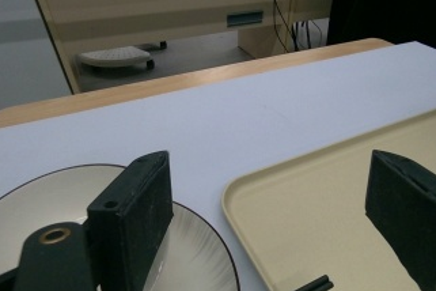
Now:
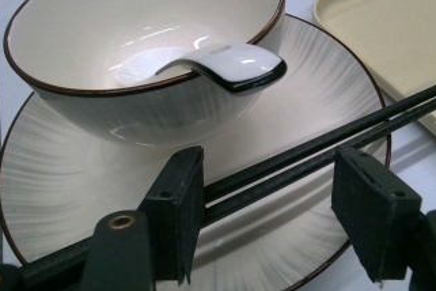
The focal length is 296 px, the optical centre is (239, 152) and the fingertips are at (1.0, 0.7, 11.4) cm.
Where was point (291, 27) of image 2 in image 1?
[194, 221]
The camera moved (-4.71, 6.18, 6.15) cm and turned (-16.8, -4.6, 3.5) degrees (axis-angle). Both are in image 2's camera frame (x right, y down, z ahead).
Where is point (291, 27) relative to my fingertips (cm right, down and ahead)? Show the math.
Same point in image 1: (194, 221)
Lens distortion: small
With the camera's turn undone = (194, 221) rotated by (16.8, 4.6, -3.5) degrees = (221, 135)
Disparity in y = 135 − 27 = 108 px
Pixels from centre = 135 − 152 = -17 px
Depth = (focal length × move down − pixels from centre × move ahead) ÷ disparity = (296 × 6.18 − (-17) × 6.15) ÷ 108 = (1829.28 − (-104.55)) ÷ 108 = 1933.83 ÷ 108 = 17.9 cm
Right of the camera = (x − centre x) × depth ÷ focal length = (291 − 239) × 17.9 ÷ 296 = 3.1 cm
Down from the camera = (y − centre y) × depth ÷ focal length = (27 − 152) × 17.9 ÷ 296 = -7.6 cm
Offset = (right, down, depth) − fingertips = (3.1, -7.6, 17.9) − (1.0, 0.7, 11.4) = (2.1, -8.3, 6.5) cm
Would the fingertips close on that exact spot? no
